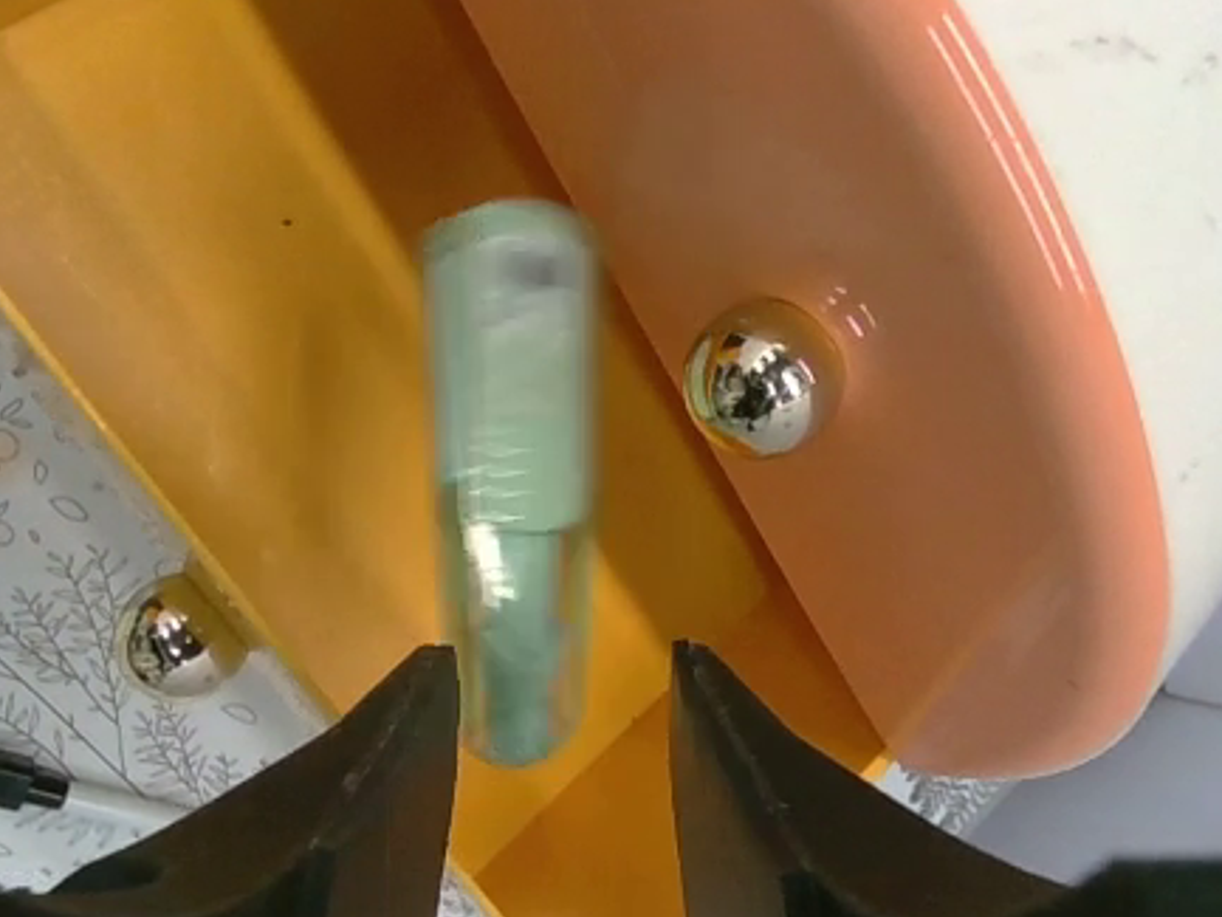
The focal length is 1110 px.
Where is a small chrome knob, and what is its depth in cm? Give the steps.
Pixel: (760, 376)
Edges: (706, 430), (822, 327)
Size in pixels = √((822 - 706)² + (430 - 327)²) = 155 px
True size ≈ 2.2 cm
Distance = focal length × true size / size in pixels = 1110 × 2.2 / 155 = 15.8 cm
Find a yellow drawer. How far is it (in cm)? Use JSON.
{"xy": [170, 74], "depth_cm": 21.9}
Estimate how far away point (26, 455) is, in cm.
30.4
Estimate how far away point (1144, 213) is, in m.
0.127
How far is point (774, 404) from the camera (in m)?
0.157
